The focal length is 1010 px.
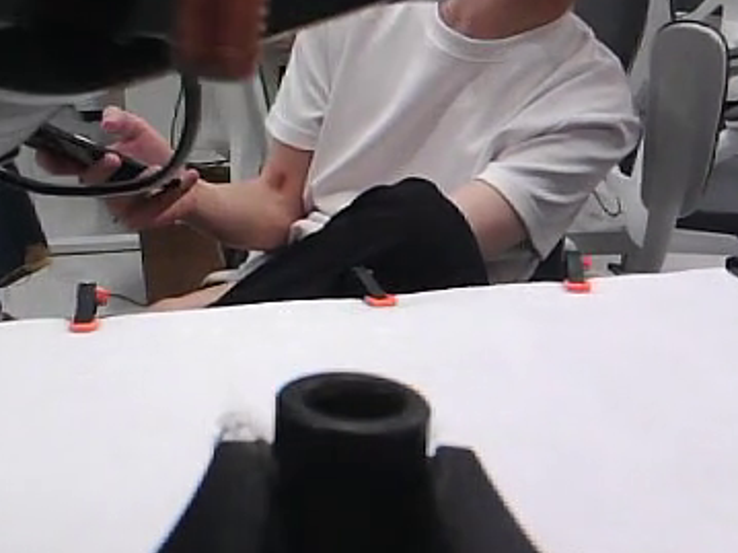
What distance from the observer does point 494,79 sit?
91.5cm

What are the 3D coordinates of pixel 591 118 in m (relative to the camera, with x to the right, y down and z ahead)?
(0.196, -0.140, 0.885)

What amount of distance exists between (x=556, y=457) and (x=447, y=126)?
49.7 centimetres

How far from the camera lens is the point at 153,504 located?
455mm

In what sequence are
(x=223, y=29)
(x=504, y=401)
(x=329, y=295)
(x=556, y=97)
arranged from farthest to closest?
(x=556, y=97)
(x=329, y=295)
(x=504, y=401)
(x=223, y=29)

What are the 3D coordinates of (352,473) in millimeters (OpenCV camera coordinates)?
(-2, 20, 101)

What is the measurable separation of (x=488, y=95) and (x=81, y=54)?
0.818 m

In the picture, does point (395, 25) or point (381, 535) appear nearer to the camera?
point (381, 535)

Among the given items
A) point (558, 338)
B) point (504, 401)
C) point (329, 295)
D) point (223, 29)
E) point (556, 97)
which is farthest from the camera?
point (556, 97)

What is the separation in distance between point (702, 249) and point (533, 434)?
1568 millimetres

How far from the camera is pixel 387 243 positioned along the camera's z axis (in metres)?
0.762

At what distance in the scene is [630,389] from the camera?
569 mm

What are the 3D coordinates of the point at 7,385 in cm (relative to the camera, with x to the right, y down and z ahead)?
(-20.3, 6.1, 56.1)

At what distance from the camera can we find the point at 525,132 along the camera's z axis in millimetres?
900

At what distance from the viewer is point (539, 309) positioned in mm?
680

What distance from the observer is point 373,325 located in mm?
646

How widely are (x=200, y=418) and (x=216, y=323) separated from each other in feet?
0.408

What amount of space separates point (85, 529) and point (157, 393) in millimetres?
127

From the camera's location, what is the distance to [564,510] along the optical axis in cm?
45.6

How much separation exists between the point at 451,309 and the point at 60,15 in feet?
1.861

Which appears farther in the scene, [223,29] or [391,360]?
[391,360]

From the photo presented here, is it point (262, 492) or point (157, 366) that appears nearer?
point (262, 492)

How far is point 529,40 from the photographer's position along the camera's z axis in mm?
902
